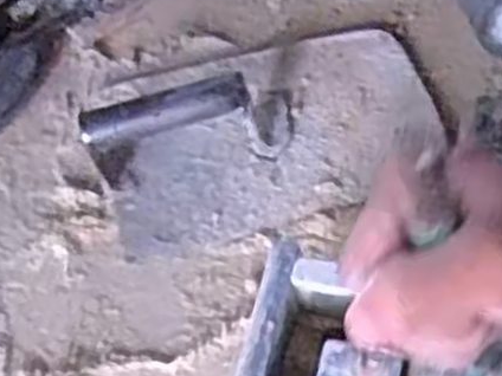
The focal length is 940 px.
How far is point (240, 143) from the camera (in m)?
0.592
